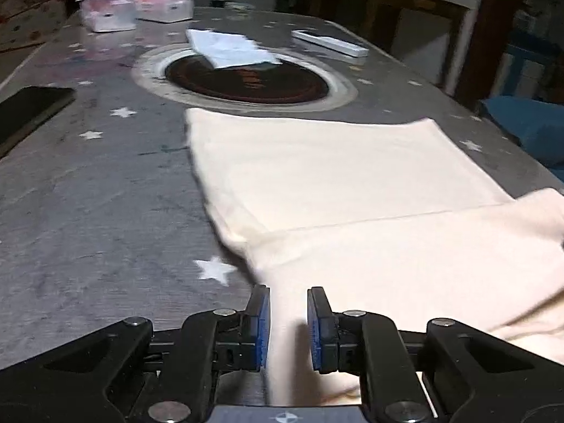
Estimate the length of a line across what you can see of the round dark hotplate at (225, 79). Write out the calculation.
Actual size ≈ 22.9 cm
Edge pixels: (165, 76), (328, 85)
Size in the image = √((328 − 165)² + (85 − 76)²) = 163 px
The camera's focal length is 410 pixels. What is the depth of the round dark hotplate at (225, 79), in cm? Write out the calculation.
Depth = focal length × actual size ÷ size in the image = 410 × 22.9 ÷ 163 = 57.6 cm
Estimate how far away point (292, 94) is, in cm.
51.6
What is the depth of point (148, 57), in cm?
56.4
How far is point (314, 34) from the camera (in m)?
0.81
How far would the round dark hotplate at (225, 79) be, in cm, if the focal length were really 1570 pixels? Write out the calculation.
Depth = focal length × actual size ÷ size in the image = 1570 × 22.9 ÷ 163 = 220.6 cm
